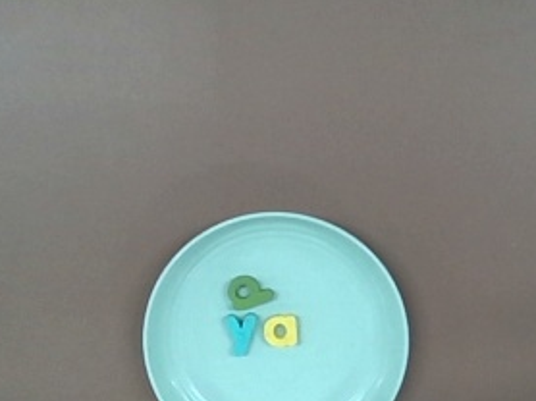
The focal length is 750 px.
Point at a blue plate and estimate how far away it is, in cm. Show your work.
Location: (284, 376)
Edges: (143, 340), (407, 340)
Span in the image = 407 - 143 = 264 px
Actual span: about 19.8 cm
Depth = focal length * actual span / span in the image = 750 * 19.8 / 264 = 56.2 cm
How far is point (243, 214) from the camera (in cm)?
56.8
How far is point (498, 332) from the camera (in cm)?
57.7
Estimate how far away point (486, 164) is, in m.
0.56
